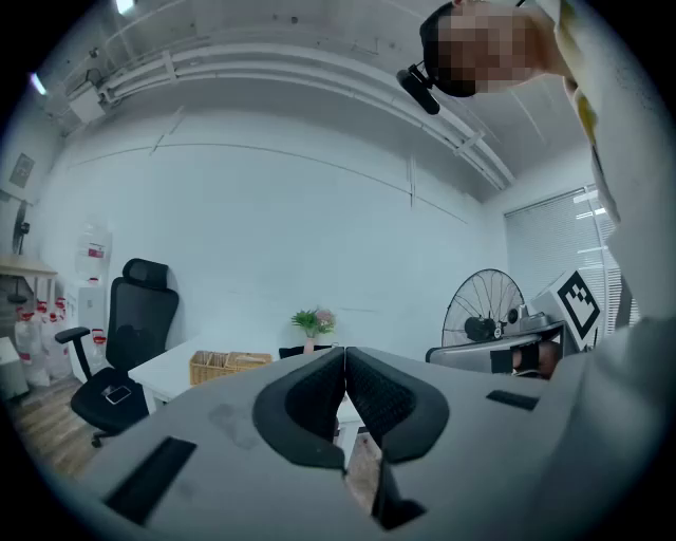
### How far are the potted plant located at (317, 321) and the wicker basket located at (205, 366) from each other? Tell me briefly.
Around 56.8 centimeters.

